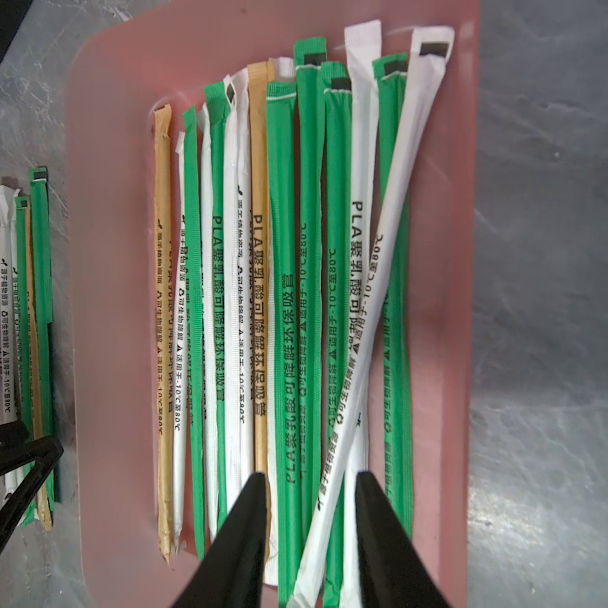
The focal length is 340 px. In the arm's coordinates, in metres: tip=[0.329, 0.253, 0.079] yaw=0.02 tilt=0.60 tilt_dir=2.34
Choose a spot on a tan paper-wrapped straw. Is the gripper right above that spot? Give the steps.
Tan paper-wrapped straw: at (160, 117)
Going straight down, the gripper lands at: (371, 419)
Offset right in the image ~ -0.125 m
Offset up in the image ~ 0.143 m
Image right, in the arm's axes = (cos(yaw), sin(yaw)) = (cos(0.02), sin(0.02)) = (1.000, 0.020)
Image up, in the arm's axes = (-sin(yaw), cos(yaw)) = (-0.020, 1.000)
Move = offset right * image right + offset up * image up = -0.125 * (1.000, 0.020) + 0.143 * (-0.020, 1.000) = (-0.128, 0.140) m
Goal = tip + move = (0.329, 0.253) + (-0.128, 0.140) = (0.201, 0.393) m
Length of the move = sqrt((-0.128)**2 + 0.140**2) = 0.190 m
Lined up (within 0.02 m)? 0.190 >= 0.02, so no
